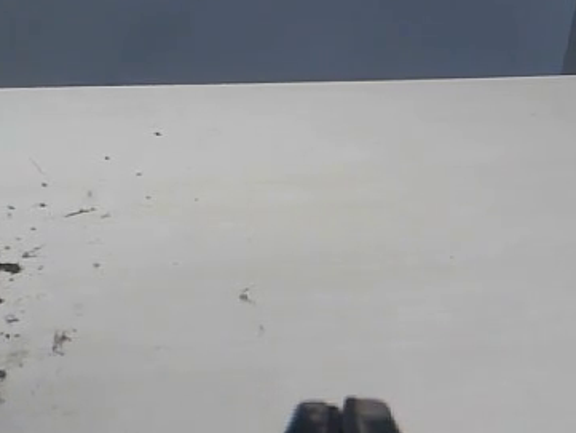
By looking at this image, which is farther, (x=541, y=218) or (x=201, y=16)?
(x=201, y=16)

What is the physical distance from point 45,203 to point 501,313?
29.5 centimetres

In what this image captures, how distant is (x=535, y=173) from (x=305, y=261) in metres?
0.198

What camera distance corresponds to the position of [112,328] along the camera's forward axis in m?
0.416

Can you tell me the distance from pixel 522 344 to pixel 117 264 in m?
0.232

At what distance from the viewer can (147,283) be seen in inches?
17.65

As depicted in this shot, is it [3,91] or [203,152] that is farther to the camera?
[3,91]

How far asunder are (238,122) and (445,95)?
7.16 inches

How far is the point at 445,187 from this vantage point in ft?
1.765

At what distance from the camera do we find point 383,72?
1014 mm

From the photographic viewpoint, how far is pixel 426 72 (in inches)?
40.16

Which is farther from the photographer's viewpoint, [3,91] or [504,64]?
[504,64]

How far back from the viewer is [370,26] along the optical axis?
981 millimetres

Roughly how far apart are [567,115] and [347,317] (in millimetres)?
320

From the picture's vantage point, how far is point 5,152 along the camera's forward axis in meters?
0.578

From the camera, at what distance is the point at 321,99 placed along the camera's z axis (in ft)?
2.157

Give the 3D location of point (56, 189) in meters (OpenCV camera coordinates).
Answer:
(-0.152, -0.018, 0.535)

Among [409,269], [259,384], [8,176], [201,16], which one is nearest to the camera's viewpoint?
[259,384]

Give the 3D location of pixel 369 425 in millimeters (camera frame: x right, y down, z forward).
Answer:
(11, 28, 103)

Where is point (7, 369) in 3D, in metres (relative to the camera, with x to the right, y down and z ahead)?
(-0.135, 0.074, 0.391)

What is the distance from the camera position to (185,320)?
1.383 ft

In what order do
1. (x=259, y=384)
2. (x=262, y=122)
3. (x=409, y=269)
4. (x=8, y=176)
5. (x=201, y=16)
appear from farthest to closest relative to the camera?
1. (x=201, y=16)
2. (x=262, y=122)
3. (x=8, y=176)
4. (x=409, y=269)
5. (x=259, y=384)
